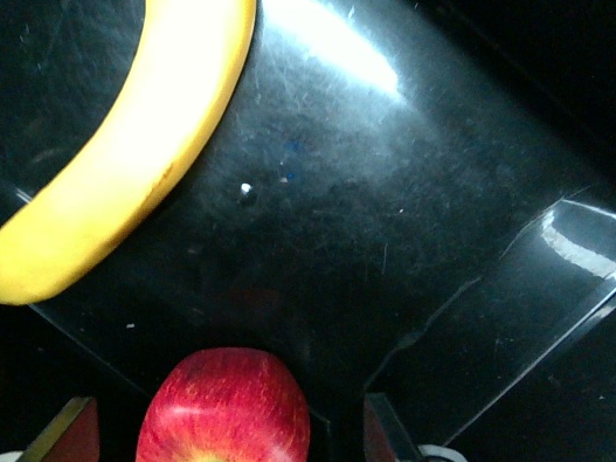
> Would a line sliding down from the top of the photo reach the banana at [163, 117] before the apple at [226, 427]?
yes
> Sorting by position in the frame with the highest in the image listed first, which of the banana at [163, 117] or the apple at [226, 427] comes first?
the banana
